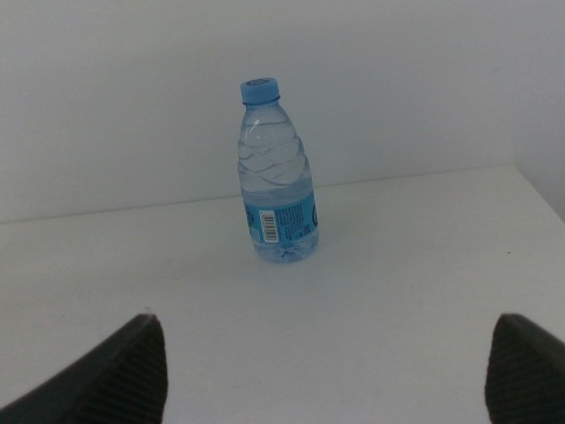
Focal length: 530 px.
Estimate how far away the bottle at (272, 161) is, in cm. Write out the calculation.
Actual size ≈ 16.3 cm
Endpoints: (261, 79), (287, 261)
Size in the image = sqrt((287 - 261)^2 + (261 - 79)^2) = 184 px
Depth = focal length * actual size / size in the image = 530 * 16.3 / 184 = 47.0 cm
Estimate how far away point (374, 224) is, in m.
0.542
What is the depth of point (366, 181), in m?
0.644
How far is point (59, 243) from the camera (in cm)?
59.5
